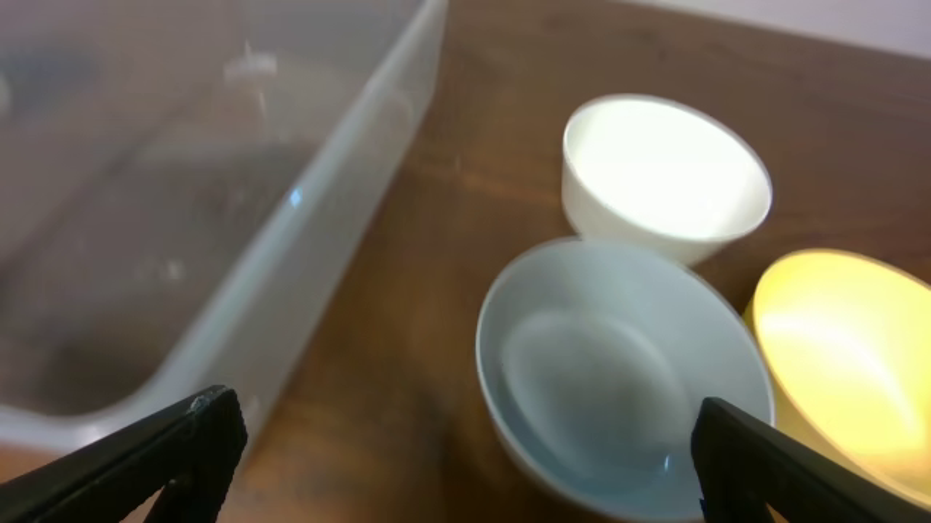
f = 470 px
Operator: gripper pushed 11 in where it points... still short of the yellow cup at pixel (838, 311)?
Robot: no
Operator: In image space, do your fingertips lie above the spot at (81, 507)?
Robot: Yes.
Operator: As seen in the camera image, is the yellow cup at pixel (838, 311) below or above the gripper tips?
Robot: In the camera image, the yellow cup at pixel (838, 311) is above the gripper tips.
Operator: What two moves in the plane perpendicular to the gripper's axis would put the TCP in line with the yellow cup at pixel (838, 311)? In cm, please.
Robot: Shift 20.6 cm to the right and 6.1 cm down.
